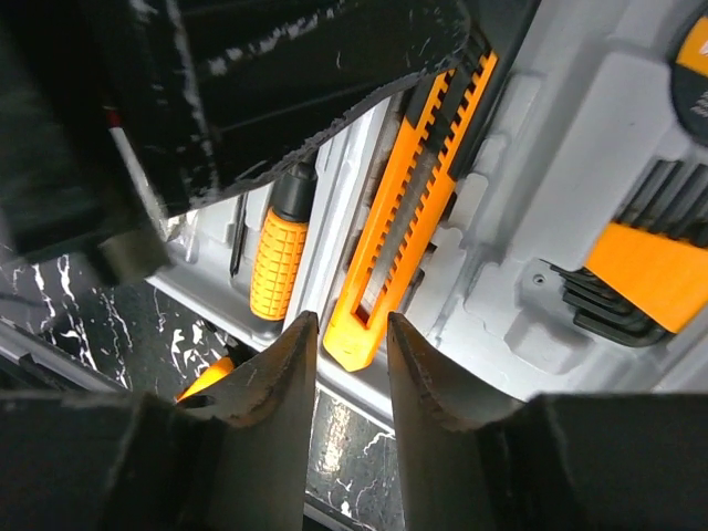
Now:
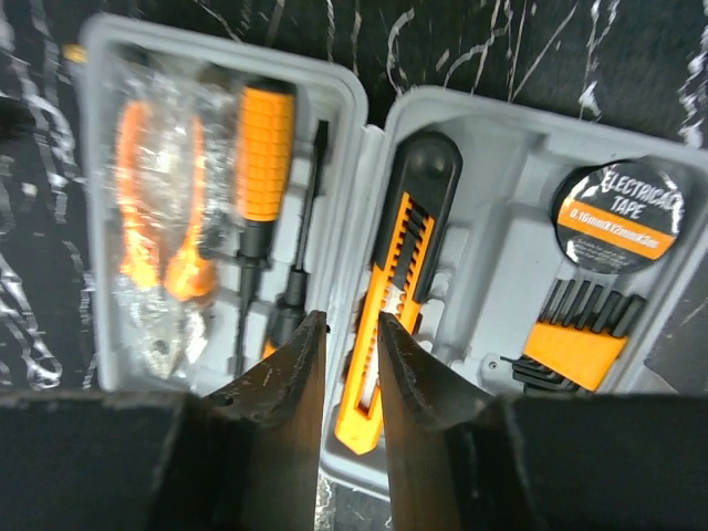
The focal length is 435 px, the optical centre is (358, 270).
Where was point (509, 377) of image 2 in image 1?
[558, 298]
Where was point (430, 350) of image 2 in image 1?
[459, 241]
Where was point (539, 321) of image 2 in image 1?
[615, 221]
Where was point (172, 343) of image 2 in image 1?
hidden
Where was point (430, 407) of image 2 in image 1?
on the gripper
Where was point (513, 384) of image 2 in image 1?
[562, 308]
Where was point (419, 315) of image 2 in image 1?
[453, 196]
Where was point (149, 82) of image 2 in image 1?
out of view
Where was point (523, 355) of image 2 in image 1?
[584, 269]
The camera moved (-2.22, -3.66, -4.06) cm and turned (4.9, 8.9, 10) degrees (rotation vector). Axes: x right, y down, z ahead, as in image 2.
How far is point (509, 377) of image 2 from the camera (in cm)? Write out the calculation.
Match in image 1: (558, 298)
Lens distortion: small
Corrected for the turn = (558, 298) rotated by (-4.9, -8.9, -10) degrees = (487, 305)
Shift in y = 305 - 377 = -72 px
Pixels from centre = 305 - 270 = 35 px
Depth = (focal length * move down - pixels from centre * move ahead) / shift = (435 * (-3.66) - 35 * (-4.06)) / (-72) = (-1592.1 - (-142.1)) / (-72) = -1450 / (-72) = 20.1 cm
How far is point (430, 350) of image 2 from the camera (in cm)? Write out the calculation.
Match in image 1: (459, 241)
Lens distortion: small
Corrected for the turn = (459, 241) rotated by (-4.9, -8.9, -10) degrees = (387, 268)
Shift in y = 268 - 350 = -82 px
Pixels from centre = 268 - 270 = -2 px
Depth = (focal length * move down - pixels from centre * move ahead) / shift = (435 * (-3.66) - (-2) * (-4.06)) / (-82) = (-1592.1 - 8.12) / (-82) = -1600.22 / (-82) = 19.5 cm
